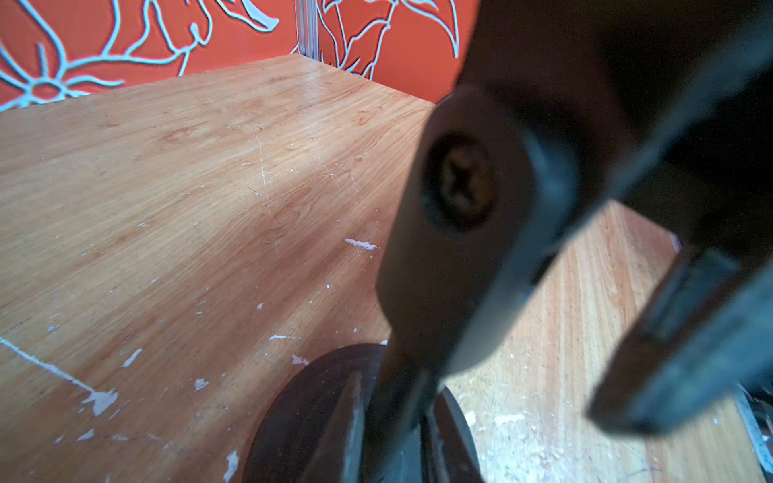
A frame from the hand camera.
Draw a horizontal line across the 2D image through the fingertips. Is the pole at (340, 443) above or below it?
below
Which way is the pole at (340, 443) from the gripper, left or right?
left
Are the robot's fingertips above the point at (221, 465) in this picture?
yes
